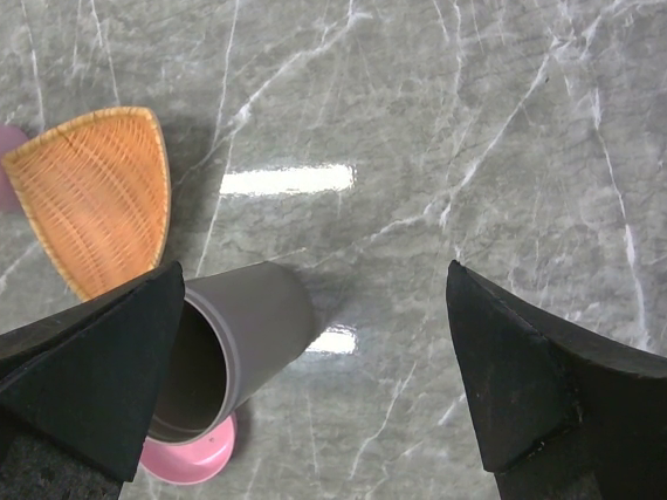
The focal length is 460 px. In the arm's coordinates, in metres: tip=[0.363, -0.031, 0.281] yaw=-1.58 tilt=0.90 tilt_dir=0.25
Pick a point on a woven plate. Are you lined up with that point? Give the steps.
Woven plate: at (91, 184)
Spot straight below the gripper: (420, 233)
Offset right in the picture ≈ -0.354 m
Offset up in the picture ≈ 0.050 m
Picture right, in the arm's axes = (cos(yaw), sin(yaw)) = (cos(-1.58), sin(-1.58)) = (-0.009, -1.000)
Picture up, in the arm's axes = (-sin(yaw), cos(yaw)) = (1.000, -0.009)
Move = offset right × picture right + offset up × picture up = -0.354 × (-0.009, -1.000) + 0.050 × (1.000, -0.009) = (0.053, 0.354) m
New position = tip + move = (0.363, -0.031) + (0.053, 0.354) = (0.416, 0.323) m
Length of the move = √(0.053² + 0.354²) = 0.358 m
Lined up (within 0.02 m)? 0.358 ≥ 0.02, so no
